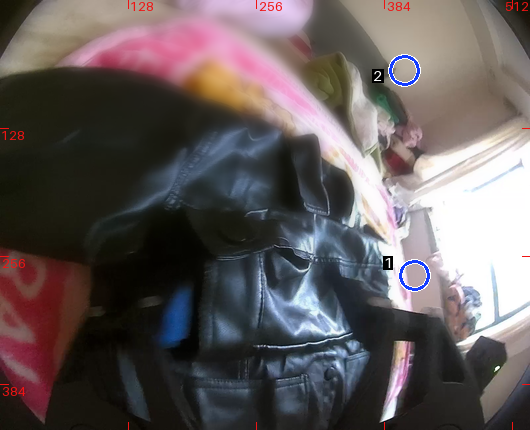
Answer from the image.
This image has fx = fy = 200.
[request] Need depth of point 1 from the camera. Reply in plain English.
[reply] By my estimate, point 1 is 140.5 centimeters from the camera.
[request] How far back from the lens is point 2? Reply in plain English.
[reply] Measured from the camera, point 2 is 140.2 centimeters away.
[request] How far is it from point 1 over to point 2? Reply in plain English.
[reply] Taking depth into account, point 1 and point 2 are 207.4 centimeters apart.
